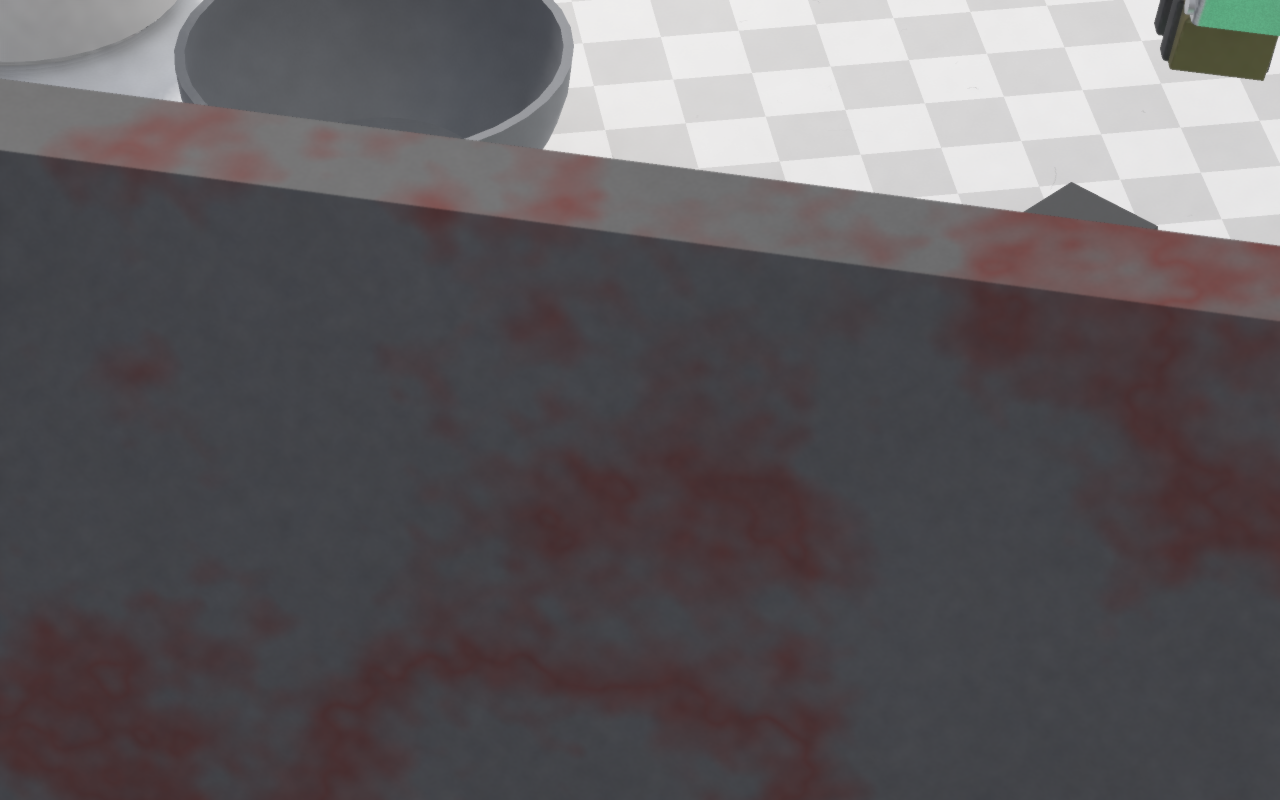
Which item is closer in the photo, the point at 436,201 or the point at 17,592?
the point at 436,201

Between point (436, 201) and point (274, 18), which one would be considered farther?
point (274, 18)

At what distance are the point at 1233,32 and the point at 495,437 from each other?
39.1 centimetres

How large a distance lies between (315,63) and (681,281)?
640 mm

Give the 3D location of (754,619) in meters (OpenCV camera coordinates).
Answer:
(0.019, 0.036, 0.732)

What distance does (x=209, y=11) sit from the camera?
1.289m

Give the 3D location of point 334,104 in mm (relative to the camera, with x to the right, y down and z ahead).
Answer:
(-91, -88, 1321)

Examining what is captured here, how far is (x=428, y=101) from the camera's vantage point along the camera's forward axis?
1.321 m

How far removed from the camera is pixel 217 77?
1296 mm

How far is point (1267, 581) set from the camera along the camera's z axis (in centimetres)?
70.3

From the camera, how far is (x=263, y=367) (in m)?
0.724

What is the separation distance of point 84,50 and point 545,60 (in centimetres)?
15.7

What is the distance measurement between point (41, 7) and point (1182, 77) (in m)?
0.348

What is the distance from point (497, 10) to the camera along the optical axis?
131.0 centimetres

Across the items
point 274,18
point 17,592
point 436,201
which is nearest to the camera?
point 436,201

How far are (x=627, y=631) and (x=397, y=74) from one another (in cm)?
60.4

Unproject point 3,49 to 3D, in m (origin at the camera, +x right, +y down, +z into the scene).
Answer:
(-0.194, -0.107, 1.351)

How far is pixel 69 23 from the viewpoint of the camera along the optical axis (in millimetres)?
1350

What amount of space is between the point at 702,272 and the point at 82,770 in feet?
0.557

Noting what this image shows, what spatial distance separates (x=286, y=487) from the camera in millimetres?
739

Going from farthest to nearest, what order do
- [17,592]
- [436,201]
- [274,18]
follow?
[274,18], [17,592], [436,201]

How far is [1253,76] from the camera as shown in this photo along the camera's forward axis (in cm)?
107.3
